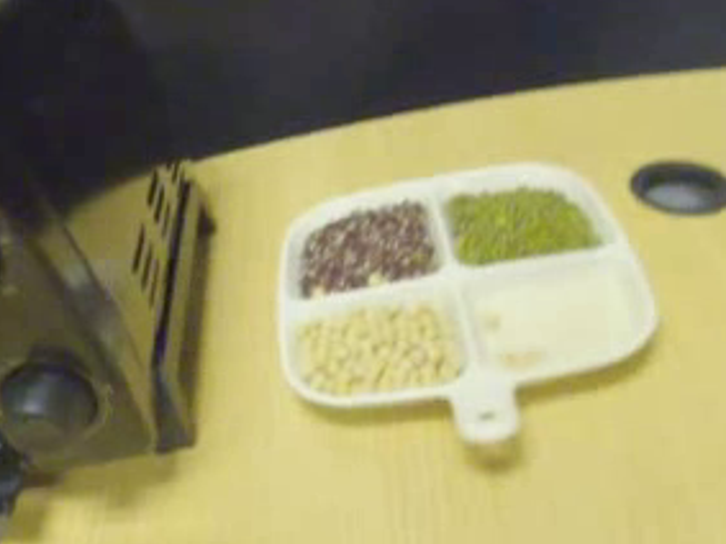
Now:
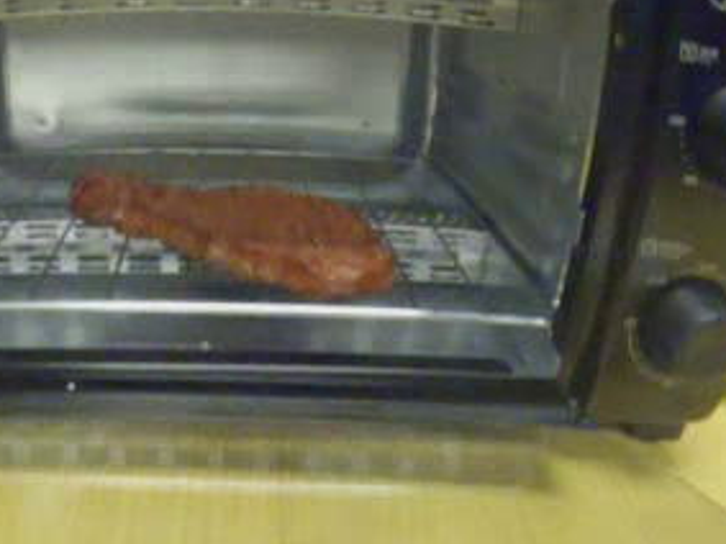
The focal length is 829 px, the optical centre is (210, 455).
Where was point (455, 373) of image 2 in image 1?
out of view
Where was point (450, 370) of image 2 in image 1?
out of view
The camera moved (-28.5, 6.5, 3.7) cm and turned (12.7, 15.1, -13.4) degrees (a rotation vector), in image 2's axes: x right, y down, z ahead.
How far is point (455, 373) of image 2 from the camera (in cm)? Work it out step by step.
In image 1: out of view, so can't triangulate
Estimated depth ≈ 25.5 cm
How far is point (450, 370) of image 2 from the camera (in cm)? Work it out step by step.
In image 1: out of view, so can't triangulate
Estimated depth ≈ 25.6 cm
